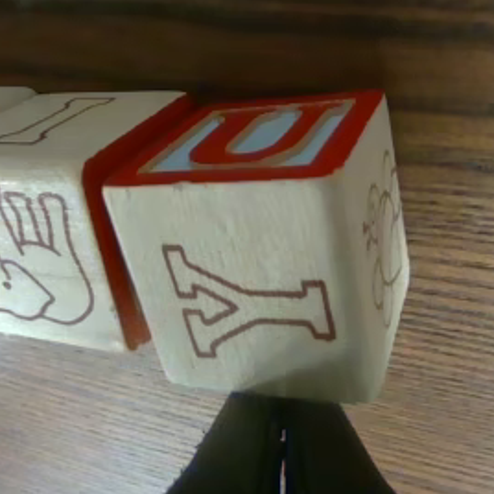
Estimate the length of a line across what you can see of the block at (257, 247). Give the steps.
Actual size ≈ 4.0 cm
Endpoints: (244, 104), (272, 392)
Size in pixels = √((272 - 244)² + (392 - 104)²) = 289 px
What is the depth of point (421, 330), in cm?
10.2
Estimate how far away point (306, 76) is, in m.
0.090
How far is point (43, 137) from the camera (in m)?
0.083
